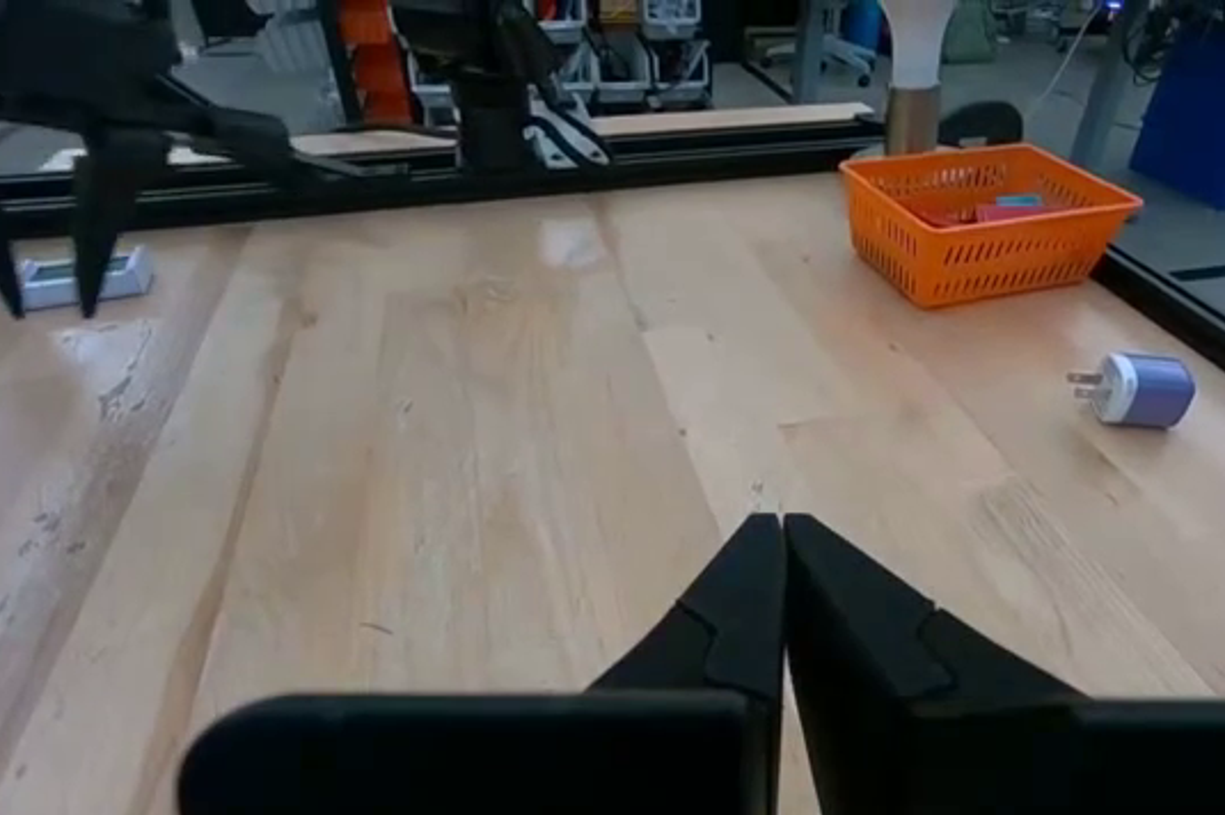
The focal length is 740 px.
**Verify: width of the short lilac cylinder > 5.2 centimetres? Return a boolean.**
false

